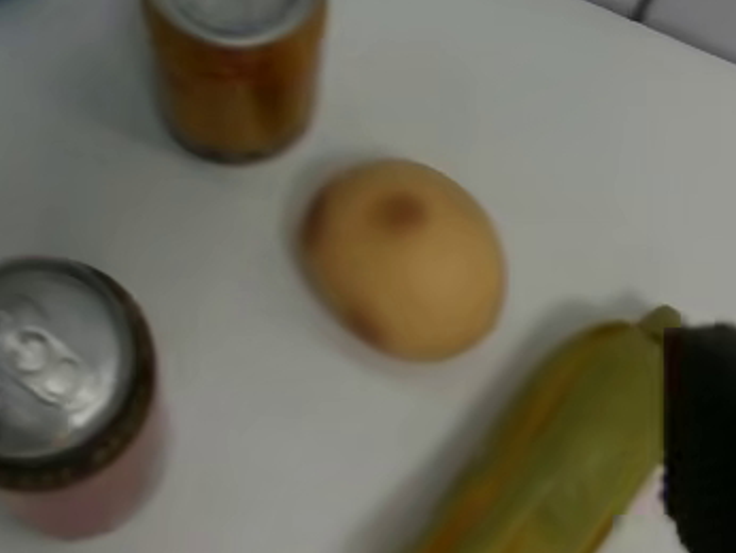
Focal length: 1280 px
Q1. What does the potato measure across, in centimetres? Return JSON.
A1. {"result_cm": 7.2}

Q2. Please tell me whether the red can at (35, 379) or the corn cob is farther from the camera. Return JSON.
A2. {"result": "corn cob"}

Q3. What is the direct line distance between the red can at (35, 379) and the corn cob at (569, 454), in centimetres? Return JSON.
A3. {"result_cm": 15.4}

